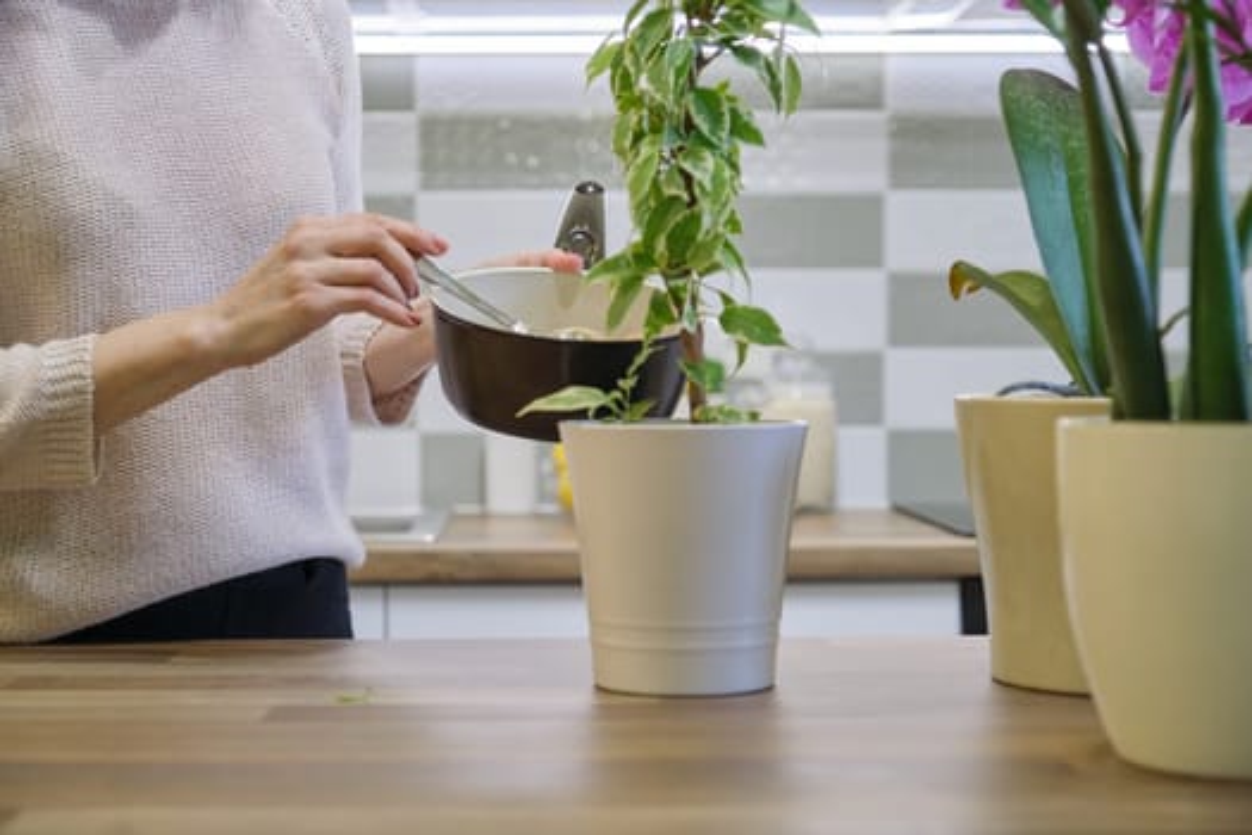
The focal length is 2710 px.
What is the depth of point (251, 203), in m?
1.987
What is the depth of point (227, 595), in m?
1.923
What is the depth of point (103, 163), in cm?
190.9
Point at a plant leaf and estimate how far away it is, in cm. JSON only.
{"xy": [1057, 206], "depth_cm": 148.2}
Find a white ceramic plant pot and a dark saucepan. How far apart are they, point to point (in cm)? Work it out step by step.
White ceramic plant pot: at (1021, 533), depth ≈ 148.9 cm
Dark saucepan: at (540, 354), depth ≈ 156.0 cm
Offset in the image plane ≈ 28.5 cm
Depth offset = 156.0 - 148.9 = 7.1 cm
Straight-line distance = sqrt(offset in the image plane^2 + depth offset^2) = sqrt(28.5^2 + 7.1^2) = 29.4 cm
